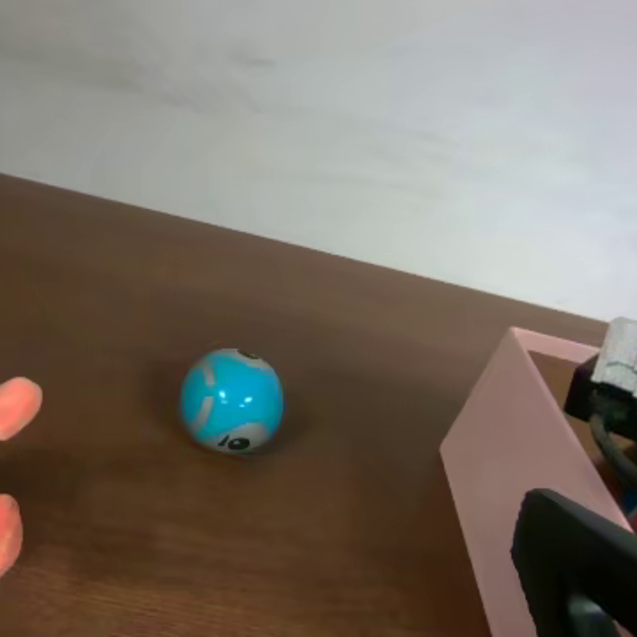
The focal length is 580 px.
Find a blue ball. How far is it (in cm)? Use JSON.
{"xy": [232, 404], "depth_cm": 31.0}
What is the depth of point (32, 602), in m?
0.24
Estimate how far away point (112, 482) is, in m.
0.30
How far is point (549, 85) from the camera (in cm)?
53.4
